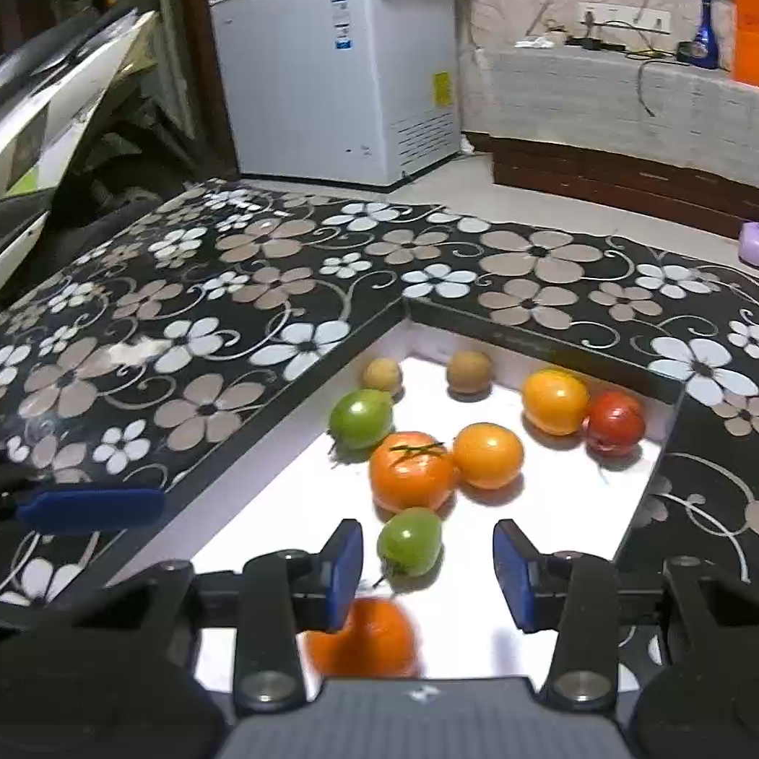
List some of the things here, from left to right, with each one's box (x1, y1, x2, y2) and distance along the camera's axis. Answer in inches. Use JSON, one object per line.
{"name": "green tomato", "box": [329, 389, 393, 451], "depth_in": 10.6}
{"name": "small brown fruit", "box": [362, 357, 402, 396], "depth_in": 11.8}
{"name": "orange tomato", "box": [369, 432, 456, 512], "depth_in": 9.1}
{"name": "green tomato", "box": [377, 508, 442, 576], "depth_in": 8.3}
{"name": "small brown fruit", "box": [447, 350, 493, 396], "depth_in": 11.8}
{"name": "orange tomato", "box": [453, 422, 524, 490], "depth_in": 9.5}
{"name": "orange tomato", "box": [522, 368, 589, 436], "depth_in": 10.4}
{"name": "white power strip", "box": [577, 2, 672, 35], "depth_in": 56.4}
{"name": "red tomato", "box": [586, 391, 646, 456], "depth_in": 9.9}

